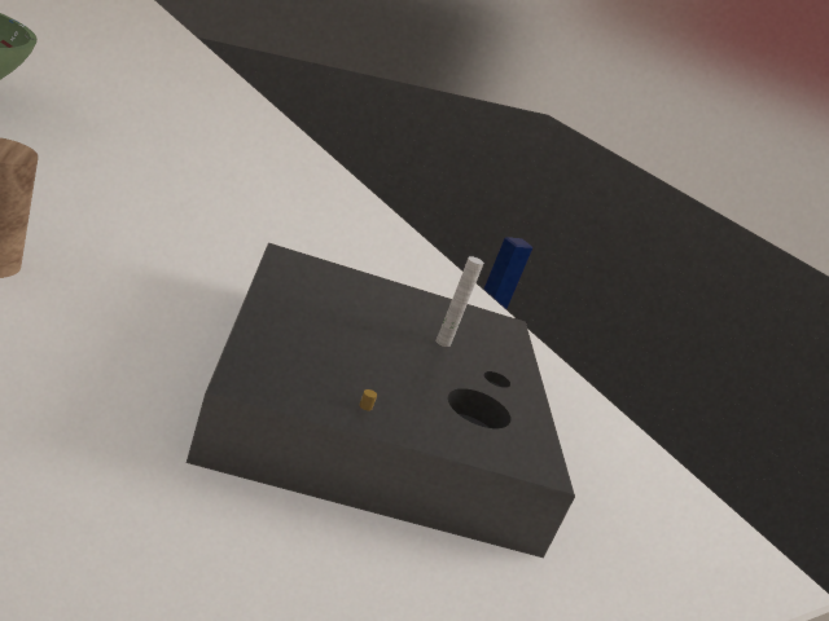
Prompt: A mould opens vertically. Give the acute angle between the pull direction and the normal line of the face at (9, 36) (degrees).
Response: 64

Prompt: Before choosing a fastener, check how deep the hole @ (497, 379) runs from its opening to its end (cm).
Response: 0.5

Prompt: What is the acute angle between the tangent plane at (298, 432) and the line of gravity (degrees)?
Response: 0

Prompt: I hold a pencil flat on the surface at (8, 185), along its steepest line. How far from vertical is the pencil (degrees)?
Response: 0

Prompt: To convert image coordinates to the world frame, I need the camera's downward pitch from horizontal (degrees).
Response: 24

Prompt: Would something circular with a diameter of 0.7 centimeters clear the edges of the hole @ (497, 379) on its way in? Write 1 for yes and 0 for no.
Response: 1

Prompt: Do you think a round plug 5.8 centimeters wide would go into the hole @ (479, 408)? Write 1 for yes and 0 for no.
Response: 0

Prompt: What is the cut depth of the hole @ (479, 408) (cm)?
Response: 1.3

